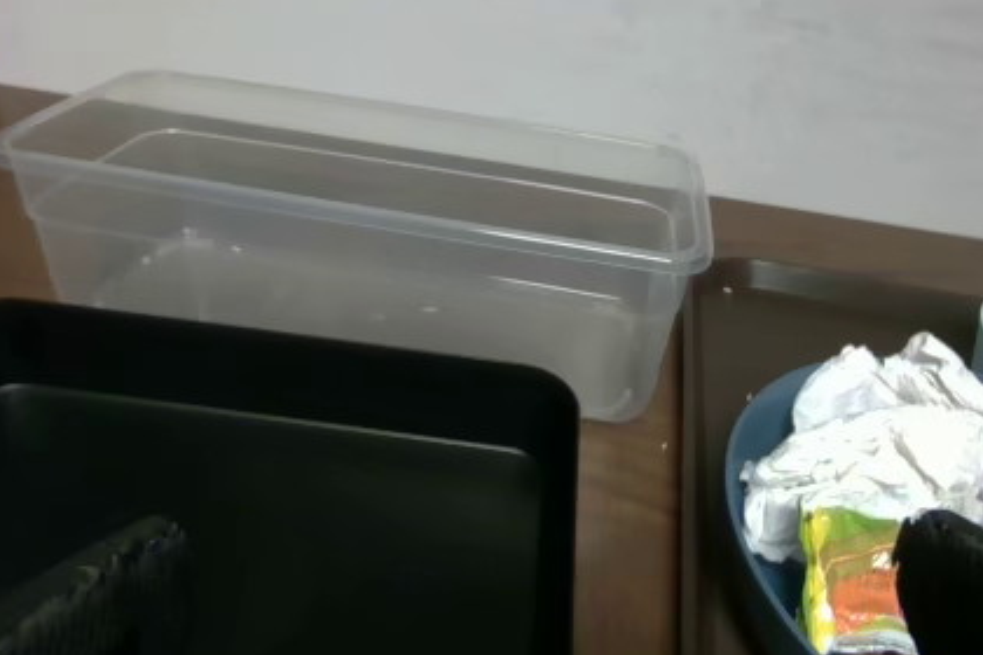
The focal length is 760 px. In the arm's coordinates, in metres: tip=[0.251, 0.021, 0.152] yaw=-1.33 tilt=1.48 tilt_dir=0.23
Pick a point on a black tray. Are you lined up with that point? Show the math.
Black tray: pixel (356, 469)
Spot straight below the gripper: below the image
Offset right in the image ≈ -0.056 m
Offset up in the image ≈ 0.170 m
Image right, in the arm's axes = (cos(yaw), sin(yaw)) = (cos(-1.33), sin(-1.33)) = (0.238, -0.971)
Image up, in the arm's axes = (-sin(yaw), cos(yaw)) = (0.971, 0.238)
Move = offset right × image right + offset up × image up = -0.056 × (0.238, -0.971) + 0.170 × (0.971, 0.238) = (0.152, 0.095) m
Goal = tip + move = (0.251, 0.021) + (0.152, 0.095) = (0.403, 0.116) m
Length of the move = √(0.152² + 0.095²) = 0.179 m
Lined up (within 0.02 m)? 0.179 ≥ 0.02, so no
